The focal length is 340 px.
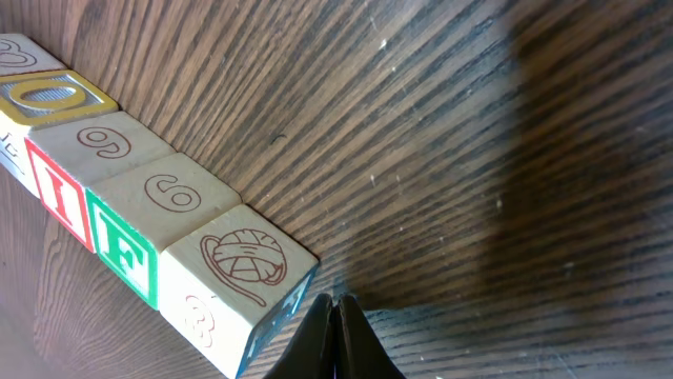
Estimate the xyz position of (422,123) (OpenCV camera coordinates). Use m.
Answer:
(0.018, -0.013, 0.067)

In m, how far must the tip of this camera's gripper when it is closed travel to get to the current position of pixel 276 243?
0.025

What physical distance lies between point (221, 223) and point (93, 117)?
62 mm

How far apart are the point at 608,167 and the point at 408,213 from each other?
0.121 ft

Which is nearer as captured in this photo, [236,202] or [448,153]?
[448,153]

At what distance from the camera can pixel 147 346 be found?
0.222 meters

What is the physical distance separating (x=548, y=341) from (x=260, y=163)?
0.081 m

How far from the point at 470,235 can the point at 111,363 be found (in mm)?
349

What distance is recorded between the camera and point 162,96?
0.351 ft

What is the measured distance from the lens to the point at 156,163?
10.6cm

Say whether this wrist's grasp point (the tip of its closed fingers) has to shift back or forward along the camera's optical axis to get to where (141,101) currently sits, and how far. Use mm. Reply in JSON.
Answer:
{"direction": "forward", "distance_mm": 19}

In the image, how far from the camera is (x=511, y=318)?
0.244 ft

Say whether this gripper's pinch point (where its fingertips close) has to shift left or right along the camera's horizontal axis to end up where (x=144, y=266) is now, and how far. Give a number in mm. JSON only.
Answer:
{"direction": "left", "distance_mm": 51}

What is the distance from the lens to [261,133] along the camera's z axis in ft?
0.300

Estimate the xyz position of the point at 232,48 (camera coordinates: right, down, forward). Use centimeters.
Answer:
(-2.5, -3.5, 8.4)

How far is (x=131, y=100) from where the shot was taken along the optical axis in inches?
4.60

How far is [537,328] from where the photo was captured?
0.237 ft

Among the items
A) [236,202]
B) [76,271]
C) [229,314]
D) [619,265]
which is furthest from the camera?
[76,271]

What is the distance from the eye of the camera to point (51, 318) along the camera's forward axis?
14.28 inches

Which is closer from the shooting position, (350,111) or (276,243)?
(350,111)

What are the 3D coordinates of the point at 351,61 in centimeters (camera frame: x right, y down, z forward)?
(0.4, -2.6, 7.0)

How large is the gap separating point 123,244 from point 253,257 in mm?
37

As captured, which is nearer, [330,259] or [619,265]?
[619,265]

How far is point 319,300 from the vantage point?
0.284ft

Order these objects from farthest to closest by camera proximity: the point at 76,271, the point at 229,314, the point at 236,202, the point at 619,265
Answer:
the point at 76,271
the point at 236,202
the point at 229,314
the point at 619,265

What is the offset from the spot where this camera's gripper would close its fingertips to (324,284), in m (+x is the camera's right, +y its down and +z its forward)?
(-0.003, -0.006, 0.008)

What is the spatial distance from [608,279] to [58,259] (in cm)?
32.0
